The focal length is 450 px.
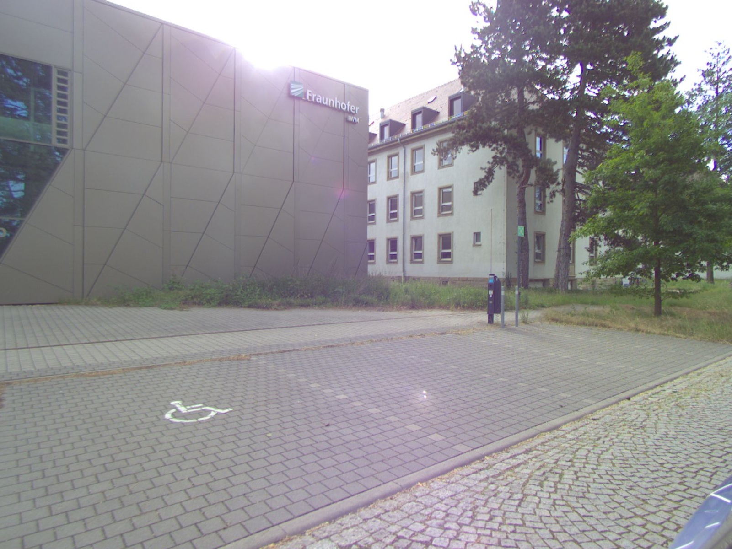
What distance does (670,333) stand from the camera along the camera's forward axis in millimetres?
11635

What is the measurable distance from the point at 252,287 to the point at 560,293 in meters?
15.3

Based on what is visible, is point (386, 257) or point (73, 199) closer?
point (73, 199)

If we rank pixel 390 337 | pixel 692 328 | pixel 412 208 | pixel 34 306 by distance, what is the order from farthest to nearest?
1. pixel 412 208
2. pixel 34 306
3. pixel 692 328
4. pixel 390 337

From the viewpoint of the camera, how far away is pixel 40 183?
557 inches

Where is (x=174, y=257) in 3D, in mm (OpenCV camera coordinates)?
(-7099, -616, 16719)

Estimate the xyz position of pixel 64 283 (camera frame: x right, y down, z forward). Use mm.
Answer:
(-9730, 295, 14547)

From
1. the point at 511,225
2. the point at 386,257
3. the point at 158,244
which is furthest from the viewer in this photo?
the point at 386,257

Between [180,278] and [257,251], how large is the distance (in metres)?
3.31

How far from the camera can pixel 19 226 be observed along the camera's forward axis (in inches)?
544

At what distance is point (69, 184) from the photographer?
14.6 meters

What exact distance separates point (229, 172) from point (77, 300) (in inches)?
277

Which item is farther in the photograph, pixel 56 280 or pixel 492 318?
pixel 56 280

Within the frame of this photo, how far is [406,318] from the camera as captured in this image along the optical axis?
13251 millimetres

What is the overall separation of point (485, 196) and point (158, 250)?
22106 millimetres

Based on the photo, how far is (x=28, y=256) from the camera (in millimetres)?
13935

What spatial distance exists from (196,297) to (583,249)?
31473 millimetres

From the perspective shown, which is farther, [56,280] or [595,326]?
[56,280]

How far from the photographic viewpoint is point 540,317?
1435 centimetres

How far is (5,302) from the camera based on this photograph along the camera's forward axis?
13590 mm

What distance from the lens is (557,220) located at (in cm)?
3393

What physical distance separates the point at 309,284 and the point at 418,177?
869 inches

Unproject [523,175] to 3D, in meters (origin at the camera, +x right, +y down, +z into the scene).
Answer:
(8.91, -5.41, 25.81)
